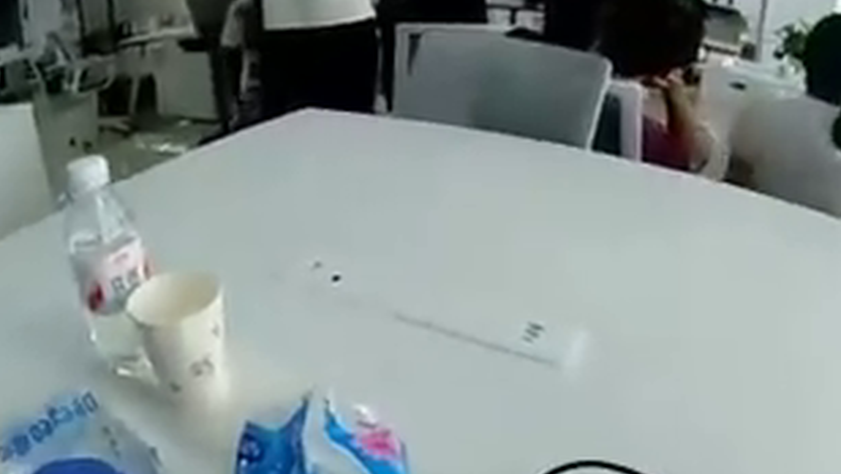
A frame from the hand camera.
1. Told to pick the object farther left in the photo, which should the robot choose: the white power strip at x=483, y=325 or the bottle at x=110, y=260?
the bottle
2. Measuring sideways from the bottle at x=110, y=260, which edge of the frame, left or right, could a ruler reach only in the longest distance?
right
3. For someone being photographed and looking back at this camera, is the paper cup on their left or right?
right
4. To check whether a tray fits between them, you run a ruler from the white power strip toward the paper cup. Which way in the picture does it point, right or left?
left
